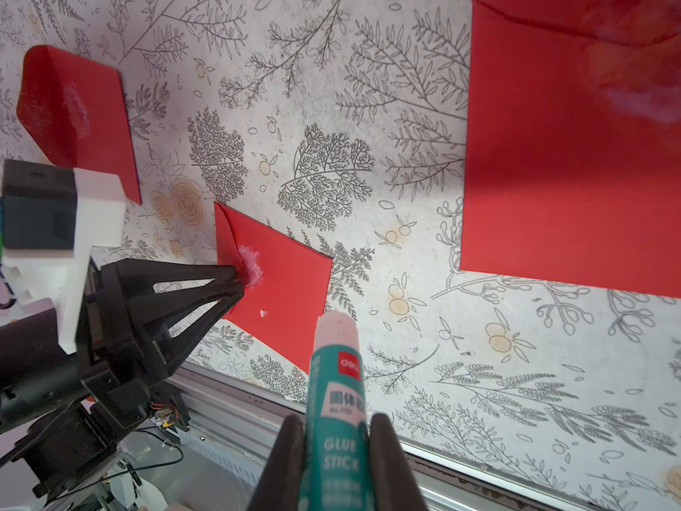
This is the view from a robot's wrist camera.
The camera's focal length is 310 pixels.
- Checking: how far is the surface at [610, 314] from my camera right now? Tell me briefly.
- The surface at [610, 314] sits 5.5 inches from the camera.
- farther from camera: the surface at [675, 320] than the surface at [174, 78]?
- No.
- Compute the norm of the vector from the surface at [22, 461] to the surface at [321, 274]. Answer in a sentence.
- The actual distance between the surface at [22, 461] and the surface at [321, 274] is close to 15.7 inches.
